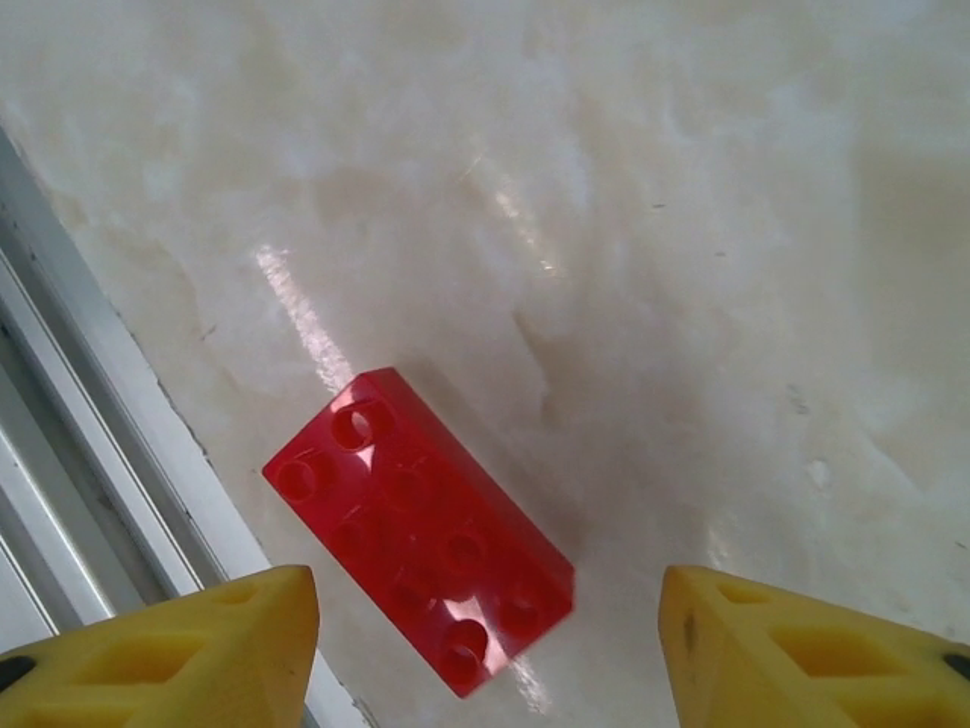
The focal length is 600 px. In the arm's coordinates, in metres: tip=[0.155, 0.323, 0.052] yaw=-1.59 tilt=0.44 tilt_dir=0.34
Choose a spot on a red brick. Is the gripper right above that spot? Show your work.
Red brick: pixel (420, 531)
Spot straight below the gripper: (508, 545)
Gap right in the picture ≈ -0.018 m
Gap up in the picture ≈ 0.003 m
Picture right, in the arm's axes = (cos(yaw), sin(yaw)) = (cos(-1.59), sin(-1.59)) = (-0.019, -1.000)
Picture up, in the arm's axes = (-sin(yaw), cos(yaw)) = (1.000, -0.019)
Move = gap right × picture right + gap up × picture up = -0.018 × (-0.019, -1.000) + 0.003 × (1.000, -0.019) = (0.003, 0.018) m
New position = tip + move = (0.155, 0.323) + (0.003, 0.018) = (0.158, 0.341) m
Length of the move = √(0.003² + 0.018²) = 0.018 m
Lined up (within 0.02 m)? 0.018 < 0.02, so yes
